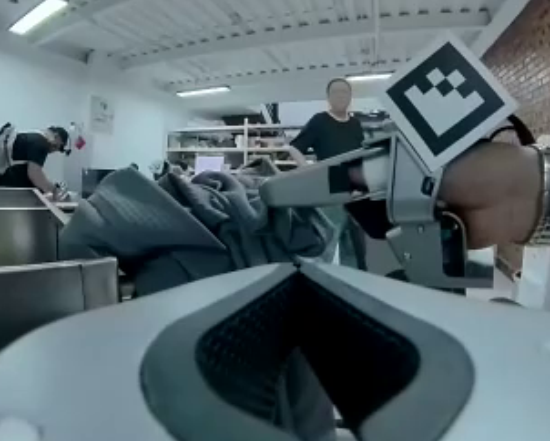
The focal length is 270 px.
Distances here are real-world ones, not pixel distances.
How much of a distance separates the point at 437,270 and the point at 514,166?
7.7 cm

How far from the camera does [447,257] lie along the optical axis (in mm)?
161

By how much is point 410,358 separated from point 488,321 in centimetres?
2.4

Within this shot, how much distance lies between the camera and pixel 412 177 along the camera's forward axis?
15.0 centimetres

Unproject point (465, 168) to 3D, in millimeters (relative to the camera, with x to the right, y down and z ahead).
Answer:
(108, -23, 136)

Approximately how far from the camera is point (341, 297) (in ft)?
0.282

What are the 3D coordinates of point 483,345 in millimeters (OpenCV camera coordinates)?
(48, 34, 58)

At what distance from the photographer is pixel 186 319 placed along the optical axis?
76 millimetres

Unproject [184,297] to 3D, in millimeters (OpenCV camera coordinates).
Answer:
(-27, 24, 86)

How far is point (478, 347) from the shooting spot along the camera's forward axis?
58 millimetres

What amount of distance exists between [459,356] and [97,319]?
9.1cm

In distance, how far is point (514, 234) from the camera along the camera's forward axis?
137mm

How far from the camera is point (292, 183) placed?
0.647 feet

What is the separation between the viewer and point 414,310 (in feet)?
0.240

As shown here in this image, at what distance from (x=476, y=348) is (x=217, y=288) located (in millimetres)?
73

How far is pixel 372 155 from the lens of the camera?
6.70 inches
